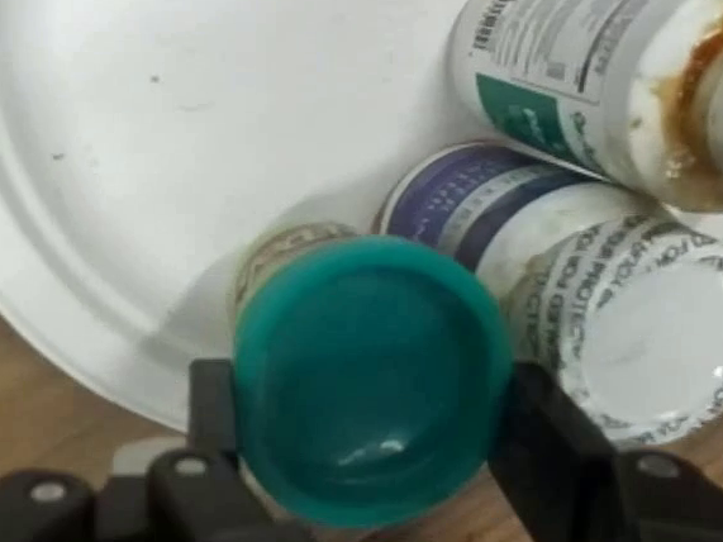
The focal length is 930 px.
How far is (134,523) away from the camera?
116 mm

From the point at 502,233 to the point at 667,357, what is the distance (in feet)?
0.125

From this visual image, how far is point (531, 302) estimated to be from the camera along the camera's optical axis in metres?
0.178

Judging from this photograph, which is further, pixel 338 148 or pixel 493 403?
pixel 338 148

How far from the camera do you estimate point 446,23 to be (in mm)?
229

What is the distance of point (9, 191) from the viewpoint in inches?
7.81

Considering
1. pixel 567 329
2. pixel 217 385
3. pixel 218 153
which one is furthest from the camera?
pixel 218 153

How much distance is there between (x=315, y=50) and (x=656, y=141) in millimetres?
86

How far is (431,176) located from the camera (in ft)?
0.736

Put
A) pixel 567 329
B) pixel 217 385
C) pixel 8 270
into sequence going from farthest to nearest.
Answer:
pixel 8 270, pixel 567 329, pixel 217 385

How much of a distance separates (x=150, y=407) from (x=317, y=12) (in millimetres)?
103

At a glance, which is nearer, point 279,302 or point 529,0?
point 279,302

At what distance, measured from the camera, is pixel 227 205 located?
0.228 meters

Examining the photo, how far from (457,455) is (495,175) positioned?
69mm

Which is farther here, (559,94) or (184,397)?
(184,397)

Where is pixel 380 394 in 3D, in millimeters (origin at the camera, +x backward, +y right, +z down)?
(-166, 3, 22)

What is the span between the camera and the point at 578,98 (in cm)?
18.0

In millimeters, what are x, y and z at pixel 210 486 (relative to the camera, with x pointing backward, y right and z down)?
(-118, -19, 28)

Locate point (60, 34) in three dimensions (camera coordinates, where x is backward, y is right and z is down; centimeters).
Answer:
(-20.1, -6.7, -5.3)

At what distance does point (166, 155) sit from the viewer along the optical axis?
219 millimetres

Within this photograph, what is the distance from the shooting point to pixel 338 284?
0.161m

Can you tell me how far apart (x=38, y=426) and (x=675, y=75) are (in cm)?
16.8
